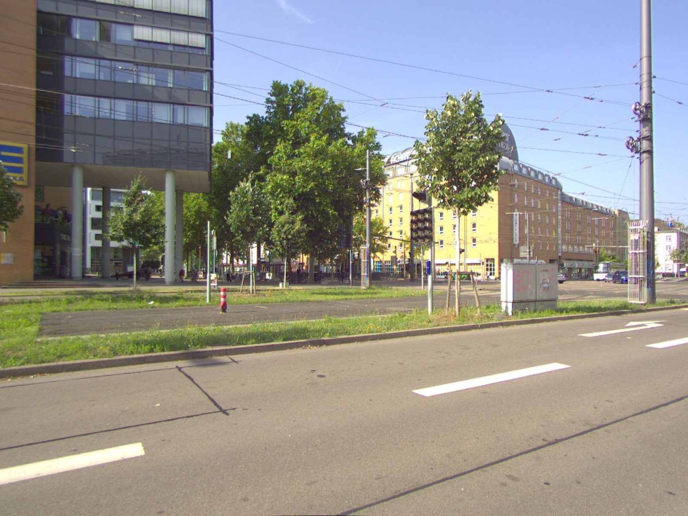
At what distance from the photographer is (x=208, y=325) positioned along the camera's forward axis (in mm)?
10571

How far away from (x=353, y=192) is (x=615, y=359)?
41.6 m

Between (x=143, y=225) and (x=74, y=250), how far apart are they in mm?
10838

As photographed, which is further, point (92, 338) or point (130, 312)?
point (130, 312)

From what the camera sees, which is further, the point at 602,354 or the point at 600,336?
the point at 600,336

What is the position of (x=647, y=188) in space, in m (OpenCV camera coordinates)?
(11.65, -2.55, 16.93)

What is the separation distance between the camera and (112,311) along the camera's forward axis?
13.7m

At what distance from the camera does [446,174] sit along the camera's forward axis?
37.9 ft

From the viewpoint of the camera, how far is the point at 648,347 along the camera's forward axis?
7.85 m

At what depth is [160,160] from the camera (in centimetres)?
3641

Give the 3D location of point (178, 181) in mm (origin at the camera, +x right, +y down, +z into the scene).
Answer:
(-17207, -7647, 43088)

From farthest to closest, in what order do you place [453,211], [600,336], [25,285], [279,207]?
1. [279,207]
2. [25,285]
3. [453,211]
4. [600,336]

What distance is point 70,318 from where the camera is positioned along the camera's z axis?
1173 centimetres

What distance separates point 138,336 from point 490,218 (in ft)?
256

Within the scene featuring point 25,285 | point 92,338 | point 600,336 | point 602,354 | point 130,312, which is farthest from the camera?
point 25,285

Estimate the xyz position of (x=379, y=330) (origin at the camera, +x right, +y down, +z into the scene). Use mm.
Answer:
(683, 1375, 8379)

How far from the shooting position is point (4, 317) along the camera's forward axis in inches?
450

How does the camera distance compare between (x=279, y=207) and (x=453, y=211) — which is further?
(x=279, y=207)

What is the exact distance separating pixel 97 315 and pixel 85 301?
5023 mm

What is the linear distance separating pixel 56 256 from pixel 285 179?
84.2 feet

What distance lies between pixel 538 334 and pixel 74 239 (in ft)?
122

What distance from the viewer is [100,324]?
1077 cm

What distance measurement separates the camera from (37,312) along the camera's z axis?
514 inches
